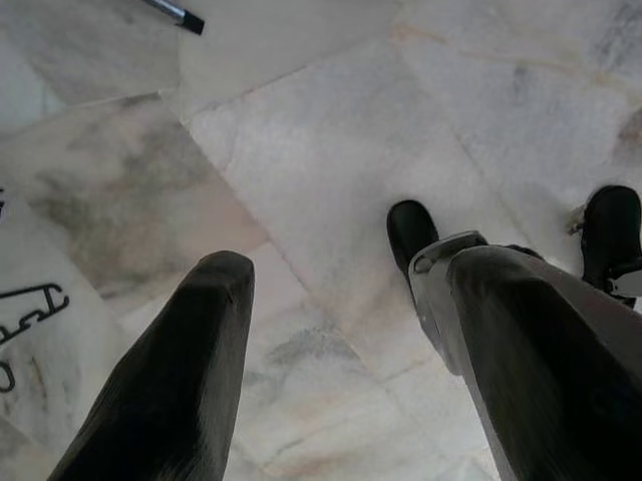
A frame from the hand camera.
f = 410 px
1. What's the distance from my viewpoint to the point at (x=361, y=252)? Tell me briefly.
The camera sees the point at (x=361, y=252) at a depth of 63.6 centimeters.
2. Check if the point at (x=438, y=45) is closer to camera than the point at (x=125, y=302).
yes
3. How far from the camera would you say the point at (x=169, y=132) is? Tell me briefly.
The depth of the point at (x=169, y=132) is 63.0 centimeters.
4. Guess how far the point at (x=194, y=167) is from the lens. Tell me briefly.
The point at (x=194, y=167) appears at a camera distance of 63.6 centimeters.
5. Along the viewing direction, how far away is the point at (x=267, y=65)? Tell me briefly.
The distance from the camera to the point at (x=267, y=65) is 60.2 centimeters.
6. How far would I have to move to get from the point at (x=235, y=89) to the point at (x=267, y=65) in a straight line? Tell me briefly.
The real-world distance between the point at (x=235, y=89) and the point at (x=267, y=65) is approximately 6.0 centimeters.
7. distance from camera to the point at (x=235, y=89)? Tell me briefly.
From where the picture was taken, the point at (x=235, y=89) is about 61.1 centimeters away.
